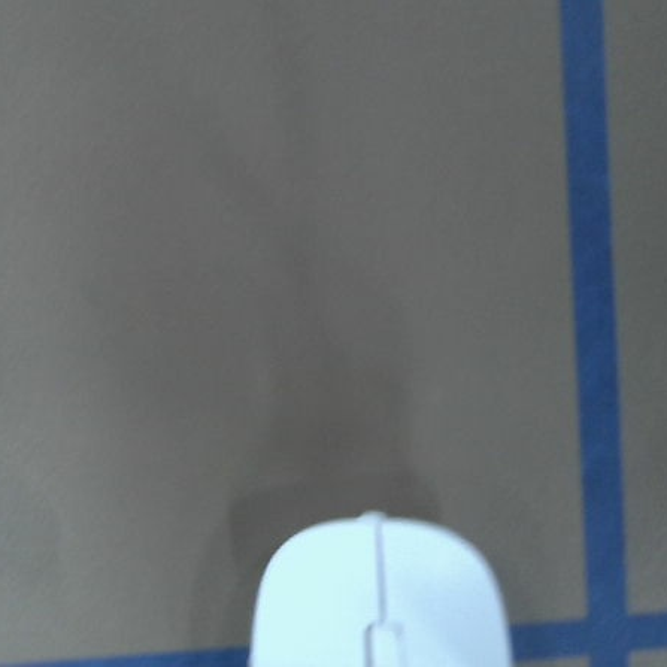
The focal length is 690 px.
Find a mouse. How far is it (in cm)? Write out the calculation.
Location: (369, 591)
Endpoints: (258, 589), (499, 589)
Size in the image = 499 - 258 = 241 px
True size ≈ 5.0 cm
Distance from the camera = focal length × true size / size in the image = 690 × 5.0 / 241 = 14.3 cm
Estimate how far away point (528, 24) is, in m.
0.16
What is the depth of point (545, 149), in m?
0.17
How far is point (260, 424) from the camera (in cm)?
17.0
